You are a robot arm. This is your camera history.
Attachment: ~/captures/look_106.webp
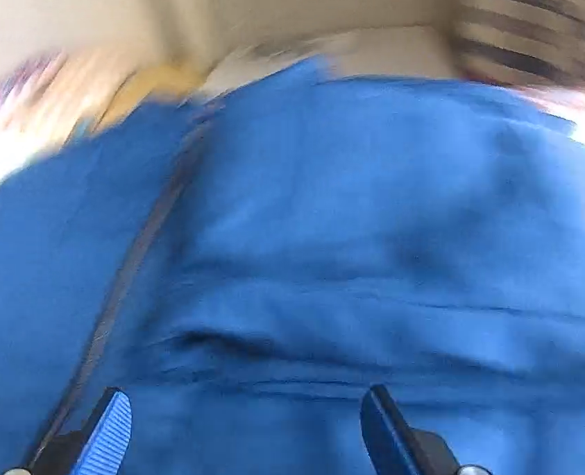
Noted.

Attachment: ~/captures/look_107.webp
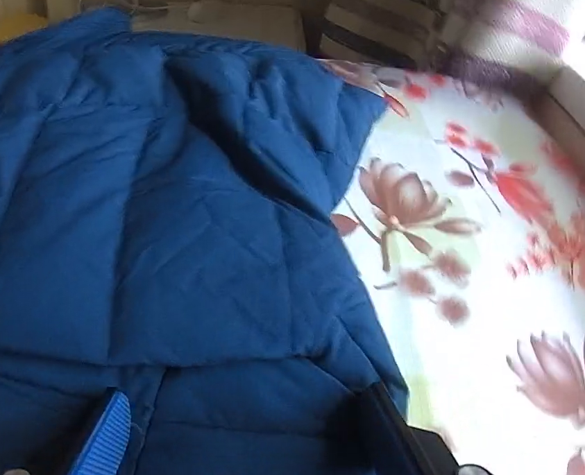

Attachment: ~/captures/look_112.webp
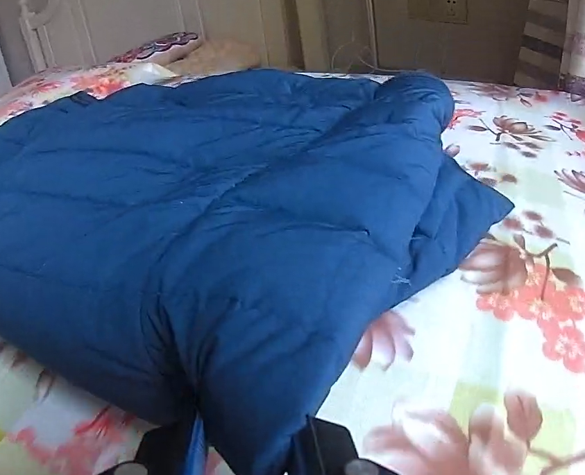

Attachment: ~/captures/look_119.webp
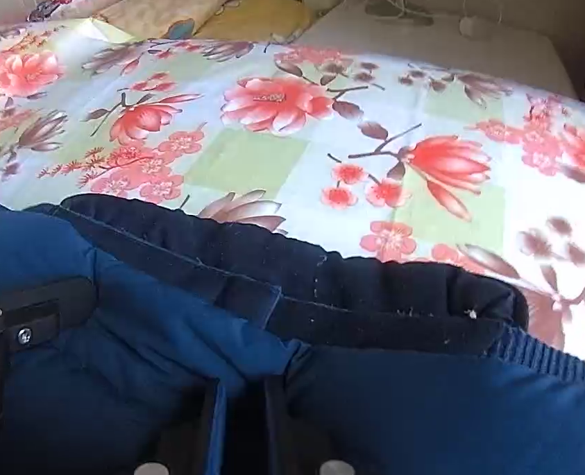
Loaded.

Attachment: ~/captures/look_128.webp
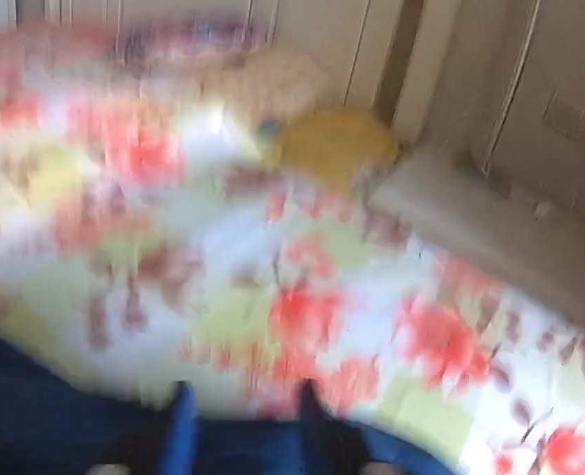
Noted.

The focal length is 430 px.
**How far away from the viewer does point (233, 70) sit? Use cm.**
about 84.6cm

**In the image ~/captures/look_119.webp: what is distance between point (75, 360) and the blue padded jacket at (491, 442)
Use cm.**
about 12.1cm

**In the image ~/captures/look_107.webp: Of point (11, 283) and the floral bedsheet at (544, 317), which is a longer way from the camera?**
the floral bedsheet at (544, 317)

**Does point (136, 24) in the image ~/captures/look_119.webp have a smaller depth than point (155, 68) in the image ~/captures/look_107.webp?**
no

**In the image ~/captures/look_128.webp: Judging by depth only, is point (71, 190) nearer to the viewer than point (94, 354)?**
no

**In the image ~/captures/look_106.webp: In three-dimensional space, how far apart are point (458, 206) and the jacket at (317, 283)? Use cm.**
about 7.4cm

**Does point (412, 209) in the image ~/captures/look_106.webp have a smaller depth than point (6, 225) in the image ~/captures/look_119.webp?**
no

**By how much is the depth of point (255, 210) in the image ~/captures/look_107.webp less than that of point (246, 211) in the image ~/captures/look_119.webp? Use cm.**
6.4cm

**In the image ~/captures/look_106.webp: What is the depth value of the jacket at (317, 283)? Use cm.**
about 17.3cm

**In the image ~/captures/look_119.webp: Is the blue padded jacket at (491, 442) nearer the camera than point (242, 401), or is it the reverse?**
the blue padded jacket at (491, 442)

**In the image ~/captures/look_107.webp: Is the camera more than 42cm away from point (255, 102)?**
no

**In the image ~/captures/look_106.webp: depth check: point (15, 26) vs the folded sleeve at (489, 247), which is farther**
point (15, 26)

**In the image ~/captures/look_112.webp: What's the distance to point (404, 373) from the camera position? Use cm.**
about 17.8cm

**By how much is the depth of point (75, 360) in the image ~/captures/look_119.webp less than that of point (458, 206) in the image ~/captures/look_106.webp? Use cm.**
6.7cm

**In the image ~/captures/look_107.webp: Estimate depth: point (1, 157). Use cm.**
about 15.5cm

